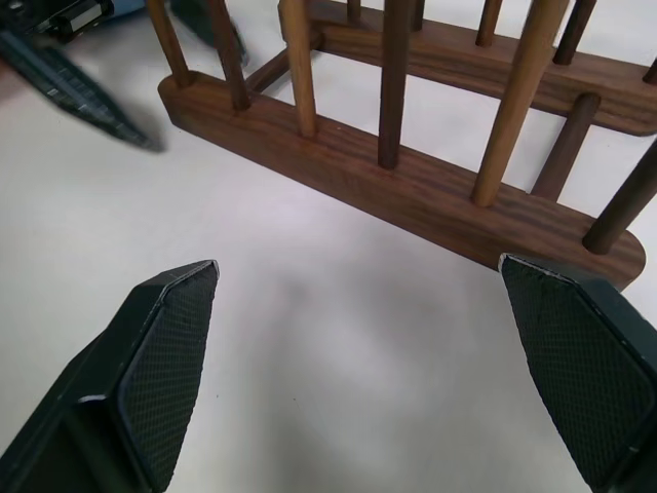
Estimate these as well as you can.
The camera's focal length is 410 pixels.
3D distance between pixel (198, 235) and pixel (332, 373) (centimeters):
8.1
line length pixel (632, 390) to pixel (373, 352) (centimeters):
8.1
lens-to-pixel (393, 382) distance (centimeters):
12.7
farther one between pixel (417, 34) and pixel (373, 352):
pixel (417, 34)
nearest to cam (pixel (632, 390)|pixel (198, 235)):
pixel (632, 390)
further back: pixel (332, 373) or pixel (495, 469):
pixel (332, 373)
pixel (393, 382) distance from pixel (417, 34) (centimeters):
18.4
